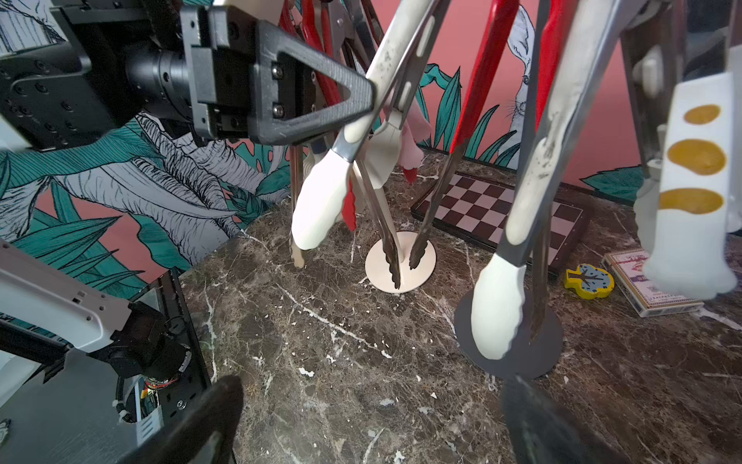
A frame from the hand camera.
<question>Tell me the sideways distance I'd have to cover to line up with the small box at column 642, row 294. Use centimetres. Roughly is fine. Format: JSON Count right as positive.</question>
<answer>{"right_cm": 36}</answer>
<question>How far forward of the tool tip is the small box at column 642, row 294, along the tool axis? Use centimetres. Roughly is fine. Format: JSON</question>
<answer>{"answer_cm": 22}</answer>
